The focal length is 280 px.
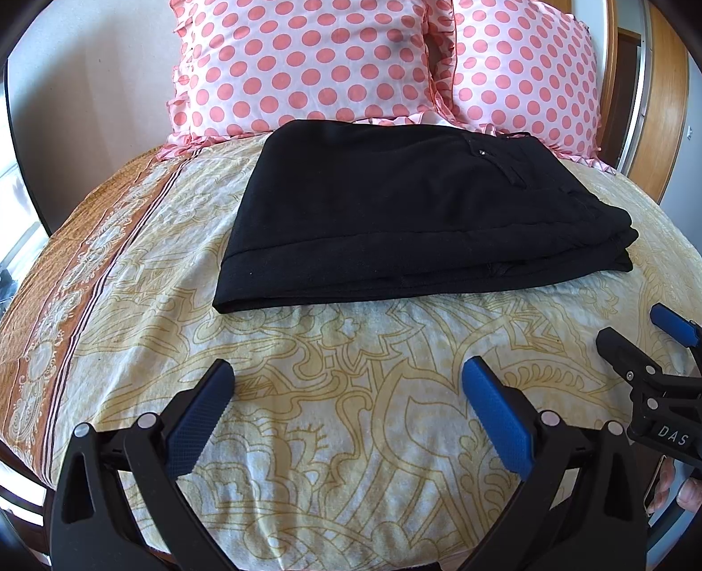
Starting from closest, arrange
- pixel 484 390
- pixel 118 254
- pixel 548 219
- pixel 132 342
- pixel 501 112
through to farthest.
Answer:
pixel 484 390
pixel 132 342
pixel 548 219
pixel 118 254
pixel 501 112

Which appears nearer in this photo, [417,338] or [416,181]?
[417,338]

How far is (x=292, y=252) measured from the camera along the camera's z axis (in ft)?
0.419

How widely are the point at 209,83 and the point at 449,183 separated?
1.274 feet

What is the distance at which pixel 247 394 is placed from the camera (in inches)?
4.06

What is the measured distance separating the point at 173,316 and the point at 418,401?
5.14 inches

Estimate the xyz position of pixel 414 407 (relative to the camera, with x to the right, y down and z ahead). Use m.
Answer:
(0.025, 0.048, 0.099)

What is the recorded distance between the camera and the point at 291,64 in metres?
0.297

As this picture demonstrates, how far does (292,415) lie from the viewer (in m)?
0.098

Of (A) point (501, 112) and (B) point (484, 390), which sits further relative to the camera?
(A) point (501, 112)

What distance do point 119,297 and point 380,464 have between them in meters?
0.184

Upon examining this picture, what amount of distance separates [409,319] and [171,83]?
617 millimetres

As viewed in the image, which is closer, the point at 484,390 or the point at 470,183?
the point at 484,390

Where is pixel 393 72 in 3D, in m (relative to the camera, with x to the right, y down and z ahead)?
(0.065, -0.324, 0.323)

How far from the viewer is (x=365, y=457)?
3.40 inches

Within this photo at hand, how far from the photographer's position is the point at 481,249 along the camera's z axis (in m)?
0.124

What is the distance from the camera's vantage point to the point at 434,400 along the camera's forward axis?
10.1cm

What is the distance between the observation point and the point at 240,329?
0.125 metres

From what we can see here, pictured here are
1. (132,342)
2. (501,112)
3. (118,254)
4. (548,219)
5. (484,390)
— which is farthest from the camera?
(501,112)

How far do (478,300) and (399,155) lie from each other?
137 mm

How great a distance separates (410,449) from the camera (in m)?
0.088

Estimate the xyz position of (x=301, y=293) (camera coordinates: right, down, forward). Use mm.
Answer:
(-23, 4, 125)

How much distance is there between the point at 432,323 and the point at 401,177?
0.112 metres
